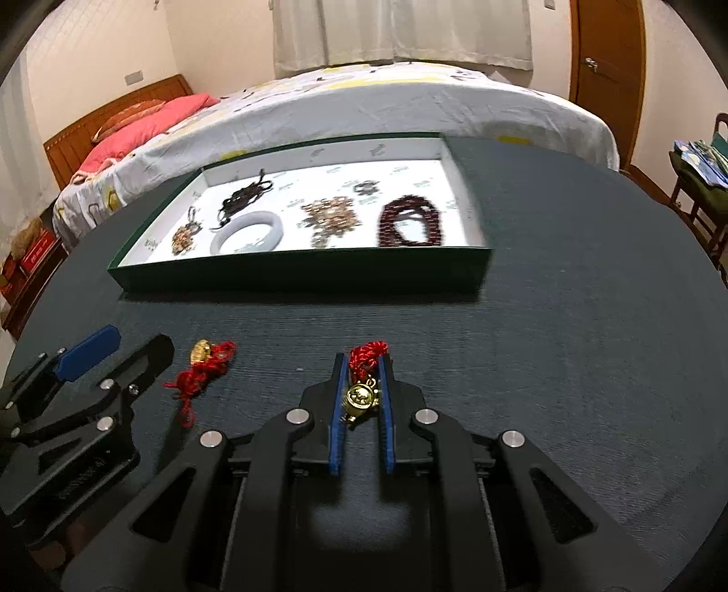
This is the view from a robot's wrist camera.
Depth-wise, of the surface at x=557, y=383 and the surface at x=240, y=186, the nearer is the surface at x=557, y=383.
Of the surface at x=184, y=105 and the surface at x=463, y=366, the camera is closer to the surface at x=463, y=366.
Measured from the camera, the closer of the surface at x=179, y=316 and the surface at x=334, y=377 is the surface at x=334, y=377.
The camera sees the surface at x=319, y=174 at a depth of 298 millimetres.
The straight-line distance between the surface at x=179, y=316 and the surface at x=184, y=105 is 1566 millimetres.
